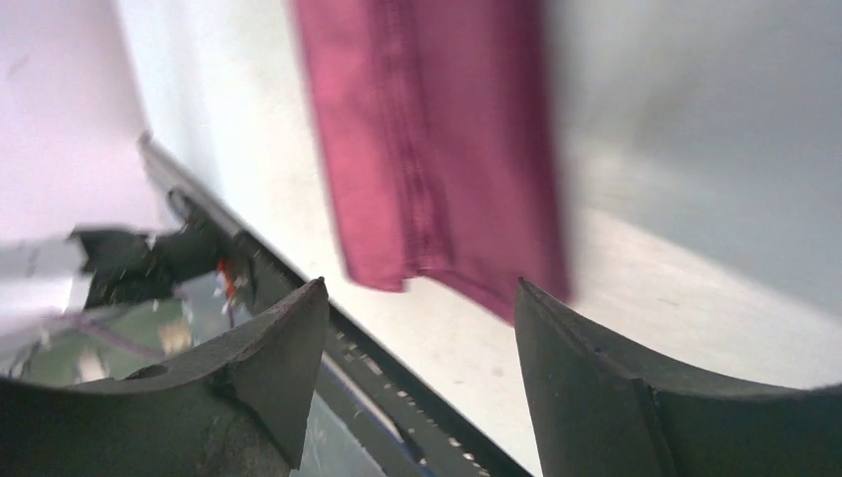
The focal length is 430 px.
Is the cloth at pixel (x=431, y=98) inside 6.3 centimeters of the manipulator's finger tips?
Answer:
no
